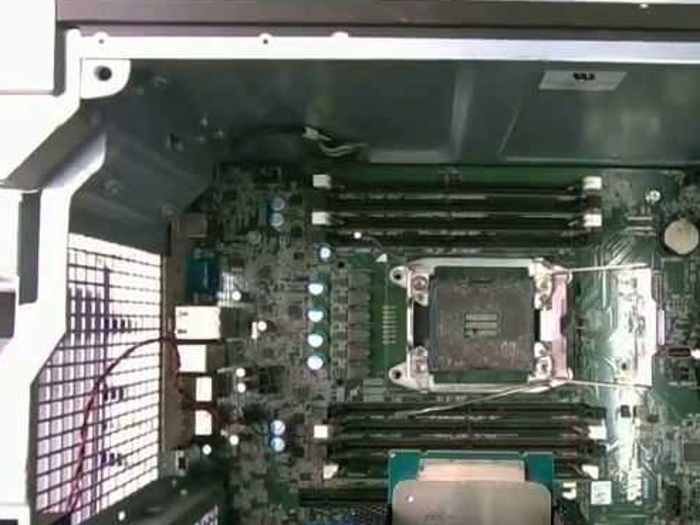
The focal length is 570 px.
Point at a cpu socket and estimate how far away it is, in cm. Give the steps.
Position in the image: (484, 314)
Opposite edges: (408, 326), (560, 324)
Span in pixels = sqrt((560 - 408)^2 + (326 - 324)^2) = 152 px
Actual span: about 8.4 cm
Distance = focal length * actual span / span in pixels = 570 * 8.4 / 152 = 31.5 cm
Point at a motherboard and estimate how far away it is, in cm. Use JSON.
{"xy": [420, 307], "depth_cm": 31.7}
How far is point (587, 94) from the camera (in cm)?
22.5
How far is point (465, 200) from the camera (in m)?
0.320
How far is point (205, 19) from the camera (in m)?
0.170
